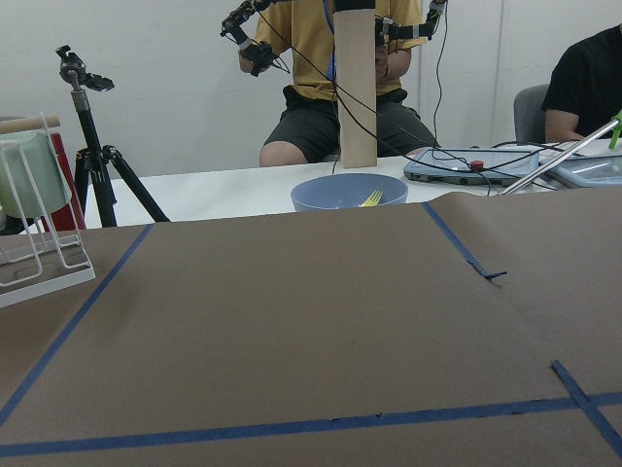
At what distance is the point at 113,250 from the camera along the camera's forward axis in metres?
0.585

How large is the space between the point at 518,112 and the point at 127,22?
6.086ft

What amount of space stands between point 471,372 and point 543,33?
102.99 inches

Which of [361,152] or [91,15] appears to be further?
[91,15]

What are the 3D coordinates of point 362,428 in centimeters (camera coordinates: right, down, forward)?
(3.3, 12.4, 29.1)

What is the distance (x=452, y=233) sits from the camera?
0.555 m

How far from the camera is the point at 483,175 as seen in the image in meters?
1.001

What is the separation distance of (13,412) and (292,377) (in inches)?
8.04

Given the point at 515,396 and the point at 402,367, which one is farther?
the point at 402,367

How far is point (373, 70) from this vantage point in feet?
3.809

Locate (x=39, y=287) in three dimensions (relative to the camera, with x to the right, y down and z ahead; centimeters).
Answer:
(-29.2, 5.5, 48.5)

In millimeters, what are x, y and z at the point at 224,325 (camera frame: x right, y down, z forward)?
(-78, 81, 408)

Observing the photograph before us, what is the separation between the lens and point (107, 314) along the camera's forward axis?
441 mm

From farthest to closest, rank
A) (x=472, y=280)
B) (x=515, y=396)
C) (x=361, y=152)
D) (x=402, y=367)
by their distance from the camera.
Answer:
(x=361, y=152) → (x=472, y=280) → (x=402, y=367) → (x=515, y=396)

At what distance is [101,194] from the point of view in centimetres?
75.4

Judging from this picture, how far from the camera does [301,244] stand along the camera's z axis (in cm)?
55.9

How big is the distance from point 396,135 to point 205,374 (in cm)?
123.7

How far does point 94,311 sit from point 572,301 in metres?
0.451

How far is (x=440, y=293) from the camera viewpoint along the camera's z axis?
43.2cm

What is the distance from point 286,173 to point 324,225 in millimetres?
648

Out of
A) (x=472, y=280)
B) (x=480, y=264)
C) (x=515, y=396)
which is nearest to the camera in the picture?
(x=515, y=396)

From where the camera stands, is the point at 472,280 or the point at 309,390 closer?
the point at 309,390

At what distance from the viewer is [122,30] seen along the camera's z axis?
2.233 meters
